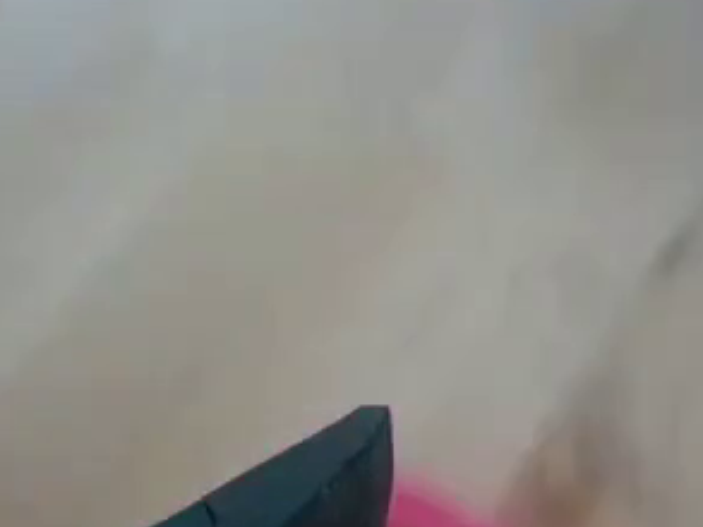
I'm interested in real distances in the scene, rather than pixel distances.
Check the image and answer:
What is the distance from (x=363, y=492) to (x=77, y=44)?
229mm

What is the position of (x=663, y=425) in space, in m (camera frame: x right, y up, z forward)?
(0.096, -0.050, 0.225)

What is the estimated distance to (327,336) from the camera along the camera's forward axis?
0.796 feet

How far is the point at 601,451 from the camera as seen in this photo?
0.736ft

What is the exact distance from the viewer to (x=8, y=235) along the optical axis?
0.855 feet

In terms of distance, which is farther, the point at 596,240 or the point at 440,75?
the point at 440,75

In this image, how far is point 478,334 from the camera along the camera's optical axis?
9.39 inches

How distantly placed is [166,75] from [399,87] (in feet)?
0.249

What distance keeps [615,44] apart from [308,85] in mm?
107

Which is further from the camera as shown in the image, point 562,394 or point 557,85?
point 557,85

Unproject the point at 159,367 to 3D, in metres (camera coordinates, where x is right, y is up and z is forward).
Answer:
(-0.055, -0.031, 0.244)

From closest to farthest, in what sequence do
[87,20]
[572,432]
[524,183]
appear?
[572,432] → [524,183] → [87,20]

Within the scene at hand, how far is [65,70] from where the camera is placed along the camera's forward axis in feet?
0.907

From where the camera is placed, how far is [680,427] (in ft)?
0.735

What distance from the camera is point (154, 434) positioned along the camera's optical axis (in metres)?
0.238

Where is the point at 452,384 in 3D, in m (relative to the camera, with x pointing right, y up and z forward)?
(0.031, -0.037, 0.235)

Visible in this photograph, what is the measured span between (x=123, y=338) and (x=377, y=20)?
13.4cm

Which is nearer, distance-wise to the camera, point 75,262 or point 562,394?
point 562,394

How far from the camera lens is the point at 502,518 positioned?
22.2 centimetres

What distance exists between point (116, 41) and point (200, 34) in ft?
0.088

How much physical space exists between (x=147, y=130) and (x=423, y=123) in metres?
0.088

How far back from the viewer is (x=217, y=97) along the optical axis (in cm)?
27.0

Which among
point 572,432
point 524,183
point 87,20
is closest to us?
point 572,432
